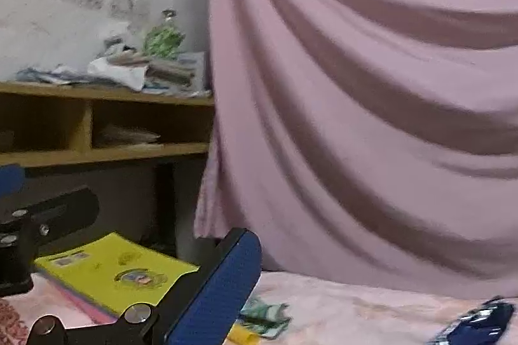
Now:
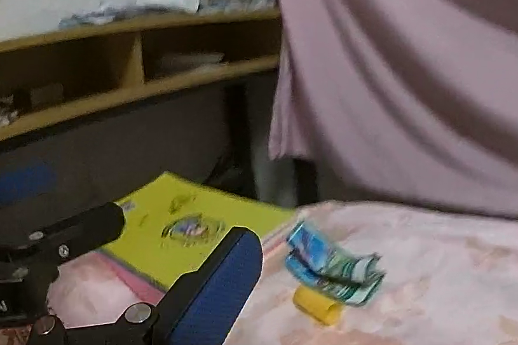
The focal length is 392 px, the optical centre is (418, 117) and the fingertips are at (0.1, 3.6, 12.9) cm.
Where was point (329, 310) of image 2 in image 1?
[249, 338]
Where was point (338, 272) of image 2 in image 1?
[256, 314]
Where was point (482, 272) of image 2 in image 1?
[363, 320]
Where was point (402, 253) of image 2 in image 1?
[305, 306]
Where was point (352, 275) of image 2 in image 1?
[266, 316]
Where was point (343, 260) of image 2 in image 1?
[260, 306]
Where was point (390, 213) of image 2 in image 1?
[297, 279]
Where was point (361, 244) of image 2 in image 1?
[274, 298]
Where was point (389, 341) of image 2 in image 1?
out of view
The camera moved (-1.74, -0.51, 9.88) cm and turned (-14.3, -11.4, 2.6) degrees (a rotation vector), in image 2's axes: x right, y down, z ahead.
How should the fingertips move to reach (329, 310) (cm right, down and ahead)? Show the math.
In image 1: (249, 338)
Lens distortion: too large to triangulate
Depth ~ 20.4 cm
Right of the camera ~ -5.2 cm
Down from the camera ~ 11.2 cm
Offset = (right, down, depth) - fingertips = (-5.2, 11.2, 20.4) - (0.1, 3.6, 12.9) = (-5.3, 7.6, 7.5) cm
Between the fingers? no
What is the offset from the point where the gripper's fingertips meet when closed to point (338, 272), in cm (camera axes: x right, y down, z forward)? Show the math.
In image 1: (256, 314)
Lens distortion: too large to triangulate
Depth ~ 22.5 cm
Right of the camera ~ -4.9 cm
Down from the camera ~ 9.6 cm
Offset = (right, down, depth) - fingertips = (-4.9, 9.6, 22.5) - (0.1, 3.6, 12.9) = (-5.0, 6.0, 9.6) cm
Between the fingers? no
